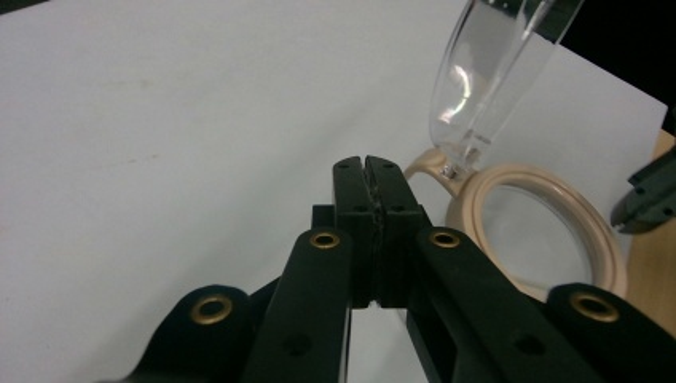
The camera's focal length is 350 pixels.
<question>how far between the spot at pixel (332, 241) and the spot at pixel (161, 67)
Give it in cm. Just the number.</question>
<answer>27.0</answer>
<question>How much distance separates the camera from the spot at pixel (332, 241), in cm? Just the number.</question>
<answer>7.8</answer>
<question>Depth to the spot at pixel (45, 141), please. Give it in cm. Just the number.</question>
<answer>22.3</answer>
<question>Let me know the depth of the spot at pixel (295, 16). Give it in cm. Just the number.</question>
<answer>35.9</answer>
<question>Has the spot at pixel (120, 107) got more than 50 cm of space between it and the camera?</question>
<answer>No.</answer>
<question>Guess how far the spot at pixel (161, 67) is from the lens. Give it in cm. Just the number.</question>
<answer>27.9</answer>
